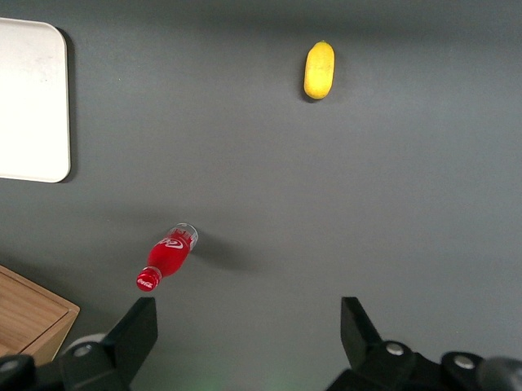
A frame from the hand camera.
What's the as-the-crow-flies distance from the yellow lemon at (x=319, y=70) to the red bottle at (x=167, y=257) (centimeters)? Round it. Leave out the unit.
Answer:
37
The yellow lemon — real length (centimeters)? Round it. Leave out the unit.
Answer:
9
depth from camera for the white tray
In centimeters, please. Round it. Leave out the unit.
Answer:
57
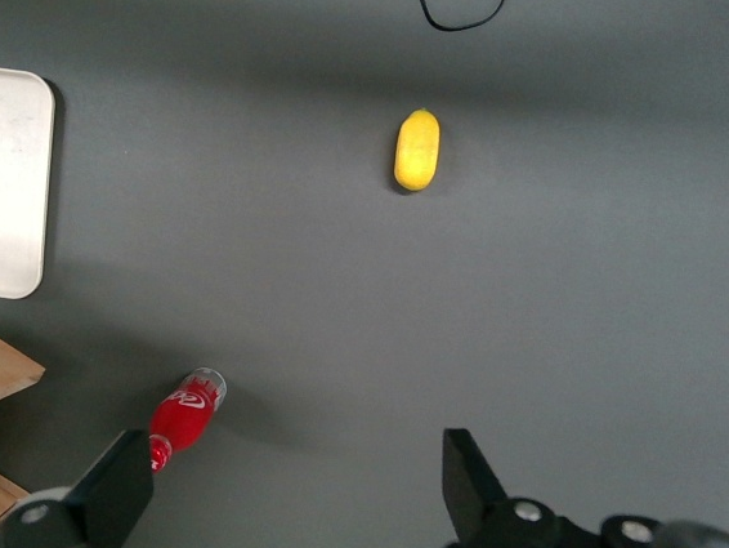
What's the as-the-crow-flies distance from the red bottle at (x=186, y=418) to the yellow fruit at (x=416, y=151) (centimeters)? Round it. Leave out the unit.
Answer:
37
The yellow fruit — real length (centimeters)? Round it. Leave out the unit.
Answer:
9
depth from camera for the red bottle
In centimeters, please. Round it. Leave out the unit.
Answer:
49
